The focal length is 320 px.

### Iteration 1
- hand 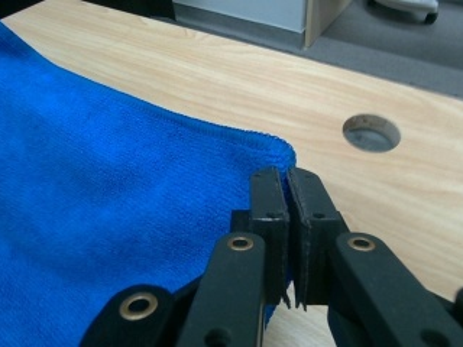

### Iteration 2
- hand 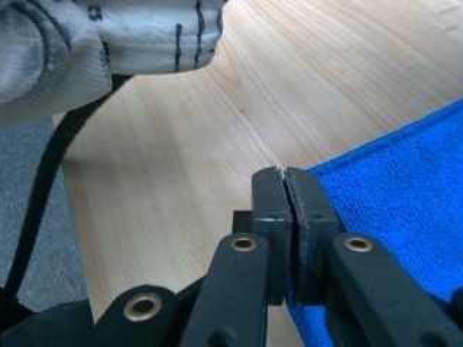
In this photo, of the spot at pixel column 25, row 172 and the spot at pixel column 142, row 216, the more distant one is the spot at pixel column 25, row 172.
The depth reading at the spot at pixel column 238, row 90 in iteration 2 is 22.4 cm.
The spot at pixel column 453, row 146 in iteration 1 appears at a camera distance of 25.0 cm.
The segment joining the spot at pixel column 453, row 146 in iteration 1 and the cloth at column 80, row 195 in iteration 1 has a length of 28.6 cm.
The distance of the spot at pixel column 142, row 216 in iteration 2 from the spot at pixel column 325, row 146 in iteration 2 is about 11.3 cm.
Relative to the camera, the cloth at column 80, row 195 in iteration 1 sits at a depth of 20.1 cm.
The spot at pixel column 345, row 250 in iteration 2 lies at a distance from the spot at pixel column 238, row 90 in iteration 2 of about 17.7 cm.
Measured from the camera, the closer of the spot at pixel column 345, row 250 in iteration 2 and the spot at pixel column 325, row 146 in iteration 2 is the spot at pixel column 345, row 250 in iteration 2.
